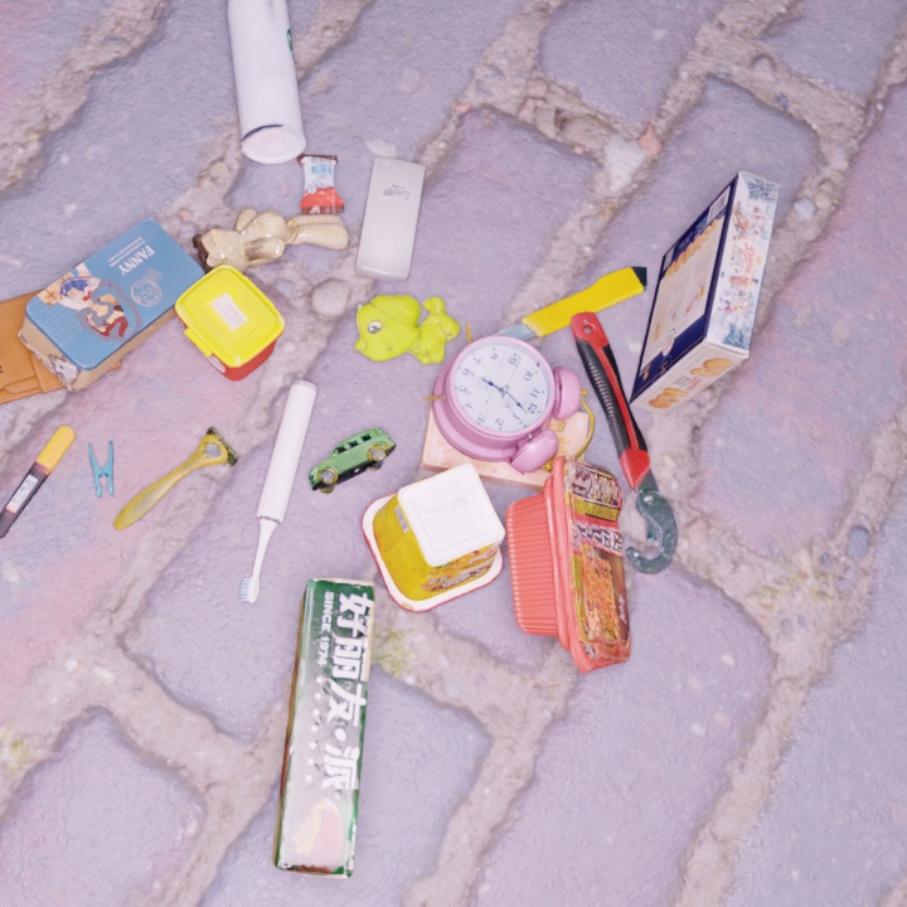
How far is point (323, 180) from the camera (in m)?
1.172
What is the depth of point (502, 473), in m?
1.119
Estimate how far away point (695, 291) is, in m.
1.088
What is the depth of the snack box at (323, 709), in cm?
99.2
